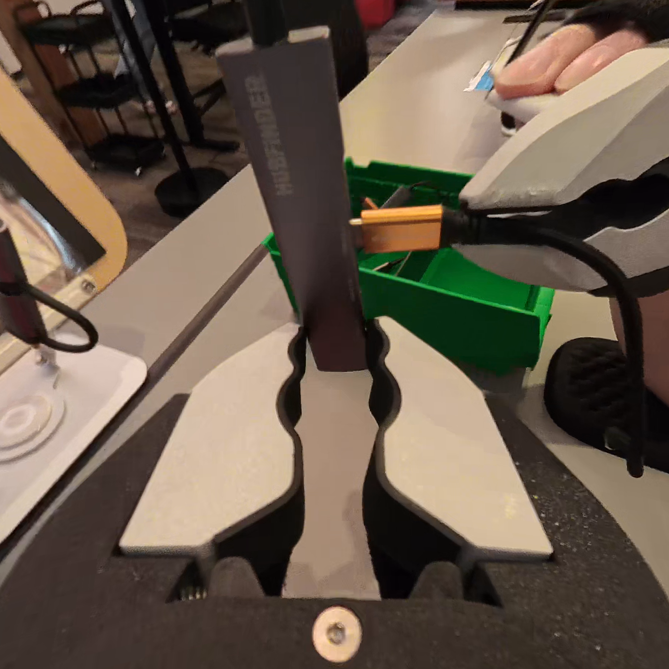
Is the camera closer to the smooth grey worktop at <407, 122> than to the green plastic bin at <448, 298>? no
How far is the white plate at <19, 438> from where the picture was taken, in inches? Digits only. 15.6
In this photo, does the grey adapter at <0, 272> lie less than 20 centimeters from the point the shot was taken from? yes
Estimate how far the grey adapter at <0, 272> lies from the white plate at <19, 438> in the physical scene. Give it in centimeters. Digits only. 34.9
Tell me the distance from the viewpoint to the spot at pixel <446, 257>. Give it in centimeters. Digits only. 54.5
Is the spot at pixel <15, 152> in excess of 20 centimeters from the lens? yes
